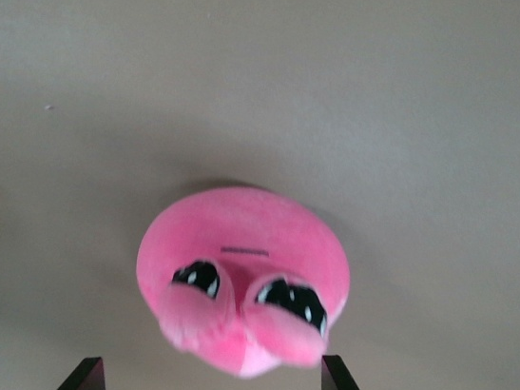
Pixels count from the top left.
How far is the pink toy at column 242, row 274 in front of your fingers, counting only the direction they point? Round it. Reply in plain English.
The pink toy at column 242, row 274: 0.08 m.

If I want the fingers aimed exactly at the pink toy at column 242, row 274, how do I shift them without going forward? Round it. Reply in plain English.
0.01 m to the right and 0.02 m up to line up with the pink toy at column 242, row 274.

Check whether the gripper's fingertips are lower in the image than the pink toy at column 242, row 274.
Yes.

